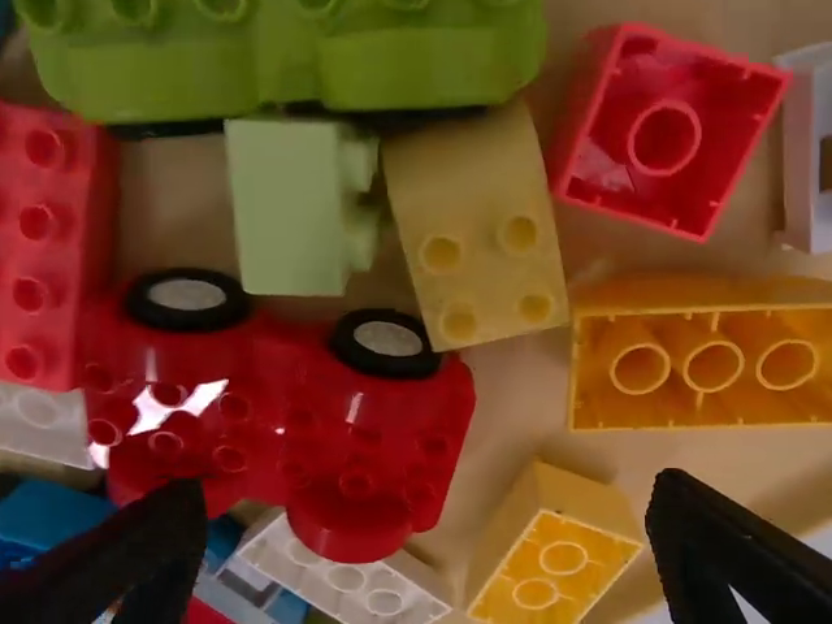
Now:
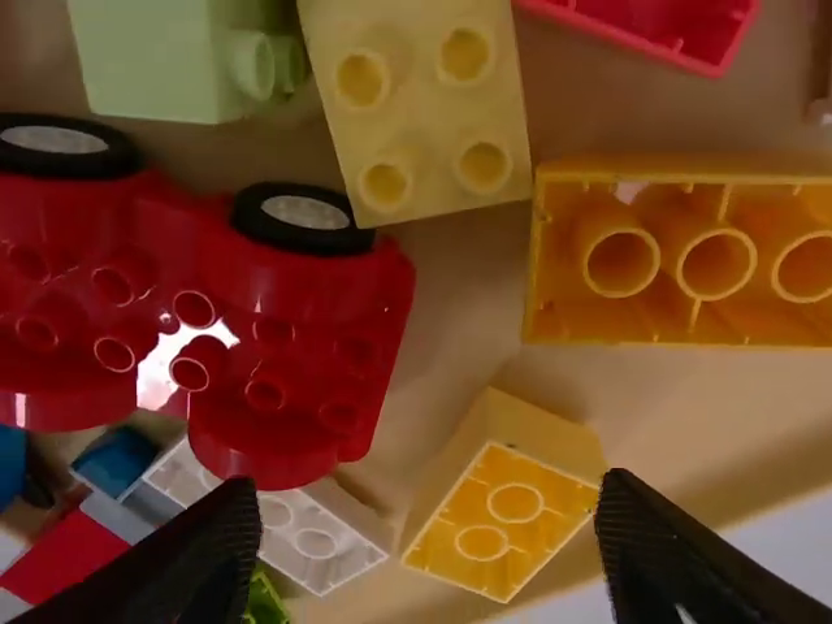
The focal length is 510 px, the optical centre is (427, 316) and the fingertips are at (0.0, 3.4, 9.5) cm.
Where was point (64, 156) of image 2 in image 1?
[197, 312]
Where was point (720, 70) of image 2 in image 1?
[704, 239]
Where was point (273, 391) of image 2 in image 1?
[363, 482]
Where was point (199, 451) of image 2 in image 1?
[300, 535]
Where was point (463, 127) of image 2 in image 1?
[518, 282]
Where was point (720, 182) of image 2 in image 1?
[710, 311]
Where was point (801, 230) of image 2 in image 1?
[776, 338]
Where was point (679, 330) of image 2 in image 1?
[688, 413]
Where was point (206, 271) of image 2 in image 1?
[309, 390]
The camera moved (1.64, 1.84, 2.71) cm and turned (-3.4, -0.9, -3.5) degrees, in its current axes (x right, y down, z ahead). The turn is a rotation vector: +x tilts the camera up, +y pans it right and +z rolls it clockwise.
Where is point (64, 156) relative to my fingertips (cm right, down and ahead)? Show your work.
In image 1: (197, 312)
Lens distortion: small
With the camera's turn undone = (197, 312) rotated by (3.4, 0.9, 3.5) degrees = (207, 268)
Parallax in x = 207 - 64 = 143 px
Pixels from centre = 207 - 427 = -220 px
Depth = (focal length * move right - pixels from centre * move ahead) / parallax = (510 * 1.64 - (-220) * 2.71) / 143 = (836.4 - (-596.2)) / 143 = 1432.6 / 143 = 10.0 cm
Right of the camera = (x - centre x) * depth / focal length = (64 - 427) * 10.0 / 510 = -7.1 cm
Down from the camera = (y - centre y) * depth / focal length = (156 - 316) * 10.0 / 510 = -3.1 cm
From the fingertips = (right, down, depth) - fingertips = (-7.1, -3.1, 10.0) - (0.0, 3.4, 9.5) = (-7.1, -6.5, 0.5) cm
Is that point where the fingertips would close? no
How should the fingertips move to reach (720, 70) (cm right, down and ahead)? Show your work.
In image 1: (704, 239)
Lens distortion: small
With the camera's turn undone = (704, 239) rotated by (3.4, 0.9, 3.5) degrees = (722, 225)
Parallax in y = 225 - 70 = 155 px
Pixels from centre = 225 - 316 = -91 px
Depth = (focal length * move down - pixels from centre * move ahead) / parallax = (510 * 1.84 - (-91) * 2.71) / 155 = (938.4 - (-246.61)) / 155 = 1185.01 / 155 = 7.6 cm
Right of the camera = (x - centre x) * depth / focal length = (720 - 427) * 7.6 / 510 = 4.4 cm
Down from the camera = (y - centre y) * depth / focal length = (70 - 316) * 7.6 / 510 = -3.7 cm
From the fingertips = (right, down, depth) - fingertips = (4.4, -3.7, 7.6) - (0.0, 3.4, 9.5) = (4.4, -7.1, -1.9) cm
Is that point where the fingertips would close? no
